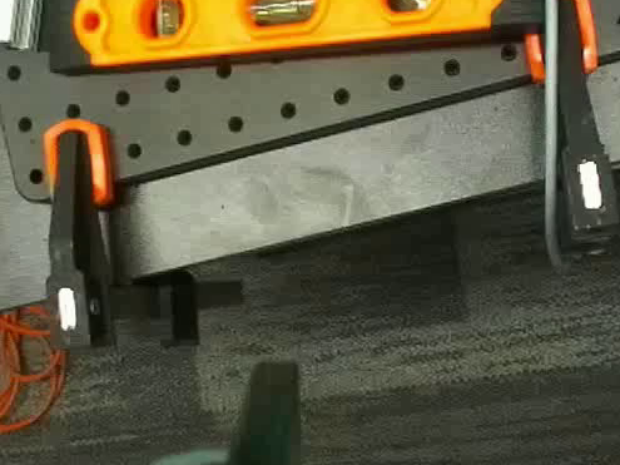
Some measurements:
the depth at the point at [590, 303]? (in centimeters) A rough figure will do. It's about 123cm away.
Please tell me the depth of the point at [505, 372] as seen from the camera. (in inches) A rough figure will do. It's roughly 50in from the lens.
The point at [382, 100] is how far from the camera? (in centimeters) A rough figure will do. That's 40cm.
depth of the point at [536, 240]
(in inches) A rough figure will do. Close to 49in.
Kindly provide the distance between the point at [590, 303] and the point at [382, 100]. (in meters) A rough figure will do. I get 0.92m.
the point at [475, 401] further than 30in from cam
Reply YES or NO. YES
